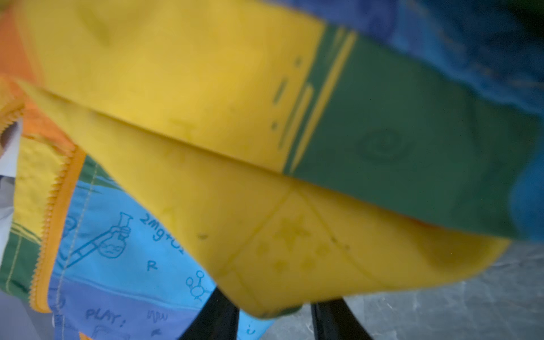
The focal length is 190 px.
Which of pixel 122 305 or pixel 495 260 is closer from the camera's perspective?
pixel 495 260

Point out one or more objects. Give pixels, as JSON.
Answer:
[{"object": "jacket", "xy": [206, 88]}]

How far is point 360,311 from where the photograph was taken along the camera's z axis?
0.347ft

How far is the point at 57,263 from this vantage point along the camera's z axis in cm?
9.8

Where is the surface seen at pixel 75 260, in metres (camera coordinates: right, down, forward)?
(-0.103, 0.046, 0.098)

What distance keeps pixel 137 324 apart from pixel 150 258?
0.132 feet

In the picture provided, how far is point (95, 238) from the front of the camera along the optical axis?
0.324ft

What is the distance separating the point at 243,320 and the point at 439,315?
0.311 ft

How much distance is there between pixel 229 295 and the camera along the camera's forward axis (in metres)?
0.054

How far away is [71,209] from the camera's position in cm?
9.5

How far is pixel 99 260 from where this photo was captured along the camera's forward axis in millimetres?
100

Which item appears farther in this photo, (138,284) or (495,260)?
(138,284)

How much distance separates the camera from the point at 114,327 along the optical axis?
0.110 meters

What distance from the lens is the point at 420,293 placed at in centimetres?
9.1

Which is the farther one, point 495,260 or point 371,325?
point 371,325

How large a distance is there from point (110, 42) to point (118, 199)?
7.6 cm

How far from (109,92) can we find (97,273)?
9.9 centimetres

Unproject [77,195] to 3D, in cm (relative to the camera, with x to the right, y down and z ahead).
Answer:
(-9.9, 1.5, 9.5)
